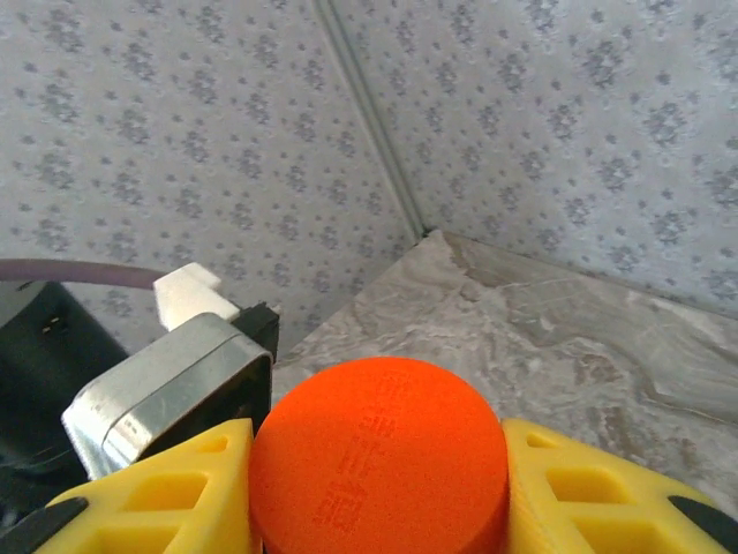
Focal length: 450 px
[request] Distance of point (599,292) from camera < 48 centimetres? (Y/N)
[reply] N
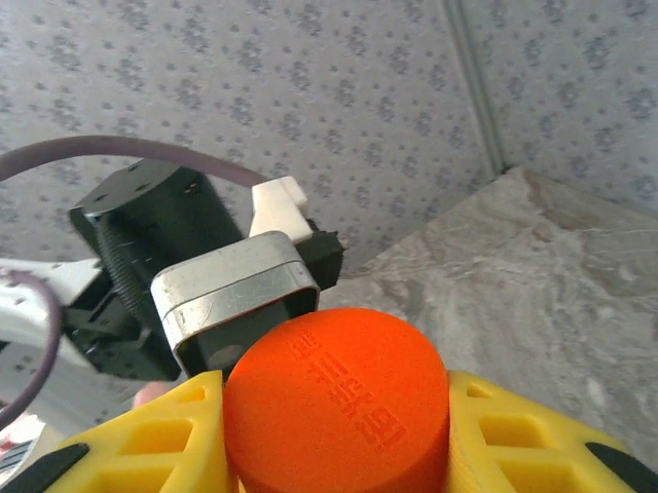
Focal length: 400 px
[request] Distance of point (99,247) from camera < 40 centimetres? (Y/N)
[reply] Y
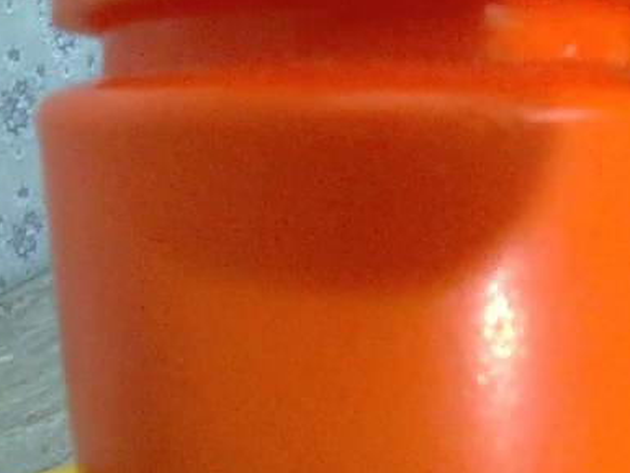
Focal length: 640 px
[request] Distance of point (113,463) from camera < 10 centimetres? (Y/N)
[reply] Y
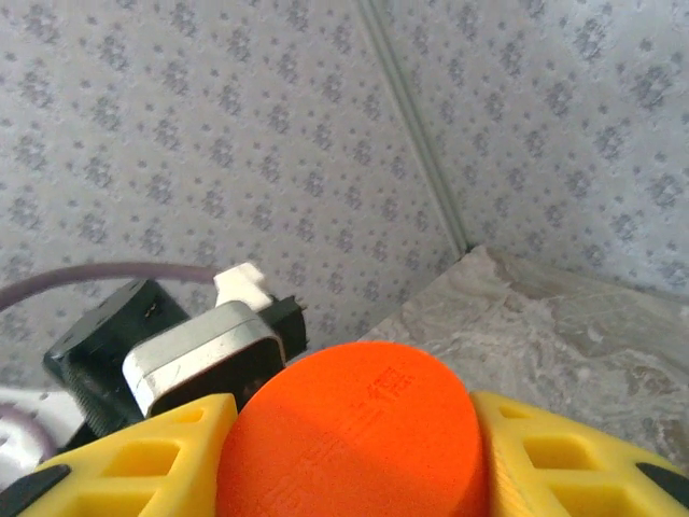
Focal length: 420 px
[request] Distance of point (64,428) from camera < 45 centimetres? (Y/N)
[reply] Y
